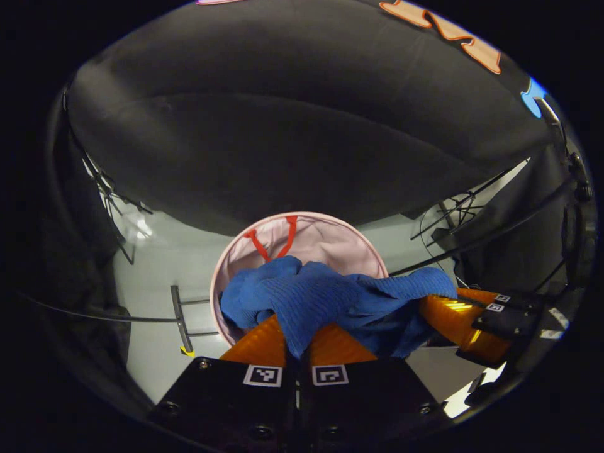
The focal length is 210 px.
| the light grey floor at pixel column 160, row 277 depth beyond the surface at column 353, row 309 | 20 in |
| viewer distance to the surface at column 181, row 259 | 28 in |
| the surface at column 138, row 221 depth value | 29 in |
| farther one between the surface at column 138, row 230 and the surface at column 165, row 331 | the surface at column 138, row 230 |
| viewer distance to the surface at column 270, row 362 | 3 in |
